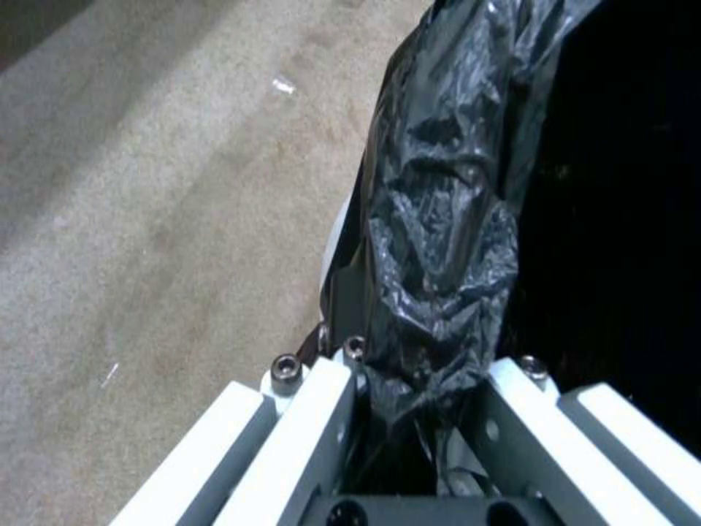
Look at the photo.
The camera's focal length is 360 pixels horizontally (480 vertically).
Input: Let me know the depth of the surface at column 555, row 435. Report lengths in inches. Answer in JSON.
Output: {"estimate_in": 2.8}
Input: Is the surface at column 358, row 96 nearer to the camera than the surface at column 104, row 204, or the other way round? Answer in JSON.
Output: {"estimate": "surface at column 104, row 204"}
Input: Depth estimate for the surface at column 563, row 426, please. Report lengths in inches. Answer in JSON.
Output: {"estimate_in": 2.9}
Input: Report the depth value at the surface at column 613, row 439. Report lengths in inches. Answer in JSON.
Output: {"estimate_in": 2.8}
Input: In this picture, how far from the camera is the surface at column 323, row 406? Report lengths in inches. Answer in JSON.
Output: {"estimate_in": 3.1}
